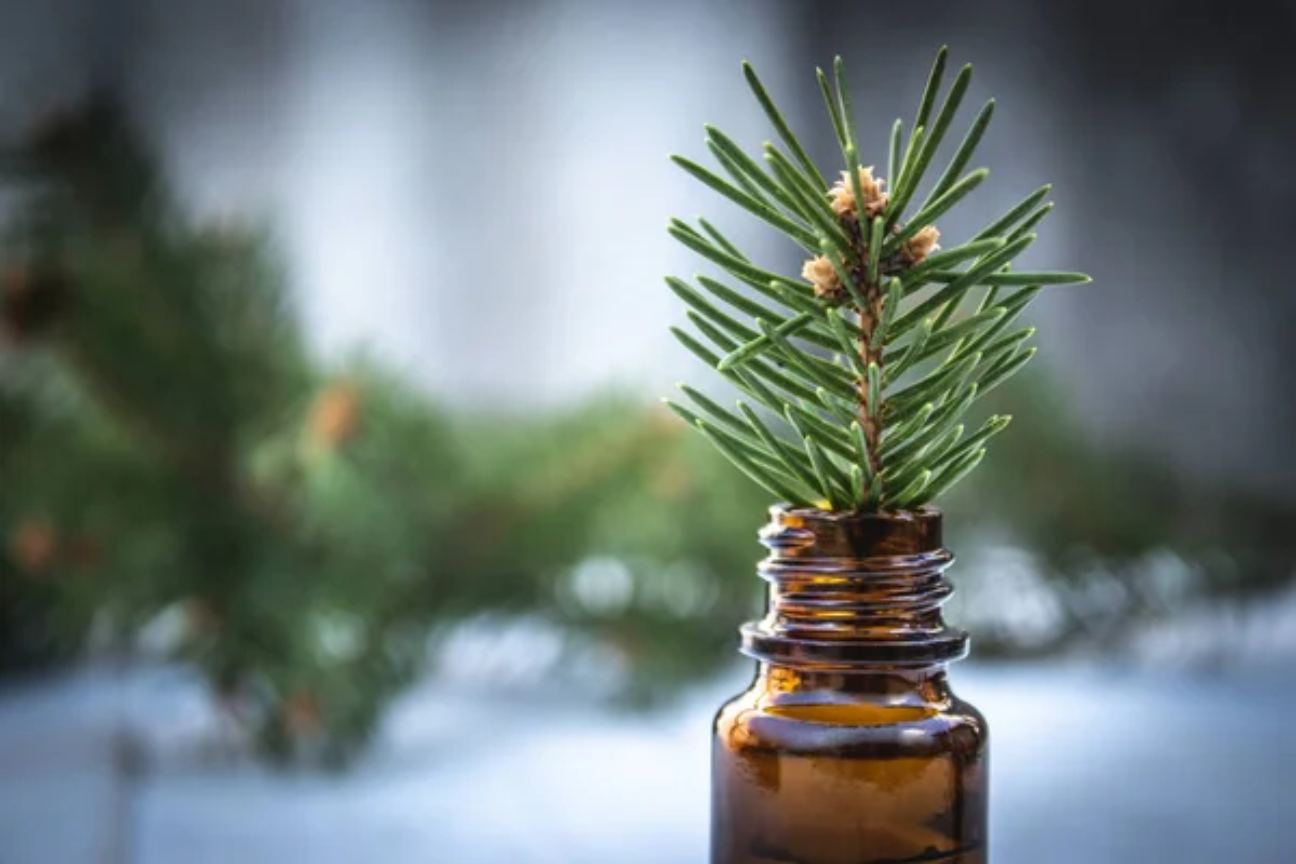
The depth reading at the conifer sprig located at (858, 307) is 23.0 cm.
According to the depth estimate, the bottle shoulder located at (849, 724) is 22.0 cm from the camera.
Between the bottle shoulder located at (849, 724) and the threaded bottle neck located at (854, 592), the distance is 1.2 cm.
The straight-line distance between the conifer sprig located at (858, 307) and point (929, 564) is 2.5 cm.
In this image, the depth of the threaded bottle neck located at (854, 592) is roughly 22.4 cm.
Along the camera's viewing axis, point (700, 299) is 23.5 cm out.
